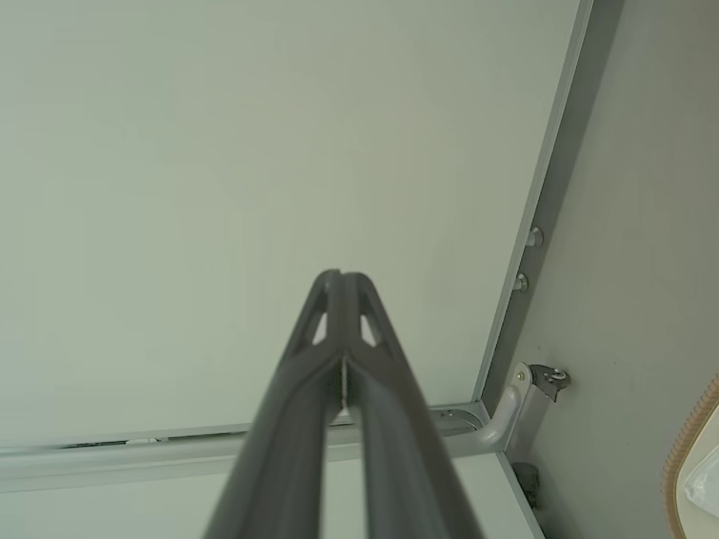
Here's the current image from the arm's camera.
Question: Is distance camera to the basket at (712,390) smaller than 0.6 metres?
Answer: Yes.

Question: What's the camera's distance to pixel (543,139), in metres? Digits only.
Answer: 0.672

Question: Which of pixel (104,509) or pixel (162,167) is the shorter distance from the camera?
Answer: pixel (162,167)

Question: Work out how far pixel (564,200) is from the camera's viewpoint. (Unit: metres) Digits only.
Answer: 0.796

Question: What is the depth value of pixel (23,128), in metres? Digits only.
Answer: 0.532

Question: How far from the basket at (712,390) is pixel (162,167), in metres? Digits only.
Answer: 0.622

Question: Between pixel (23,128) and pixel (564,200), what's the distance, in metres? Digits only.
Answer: 0.801

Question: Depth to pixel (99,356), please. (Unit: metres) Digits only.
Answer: 0.731

